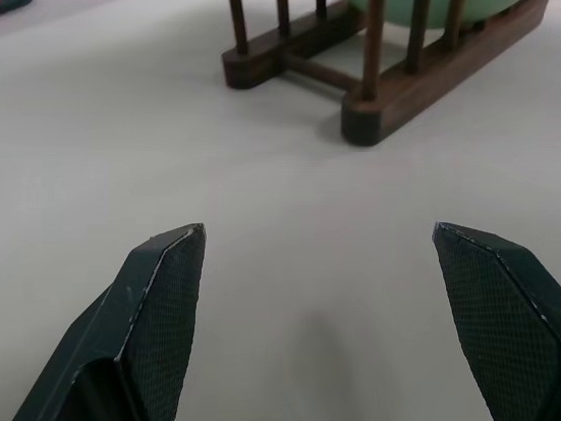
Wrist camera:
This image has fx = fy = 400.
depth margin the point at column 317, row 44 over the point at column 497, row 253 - 20.0 cm
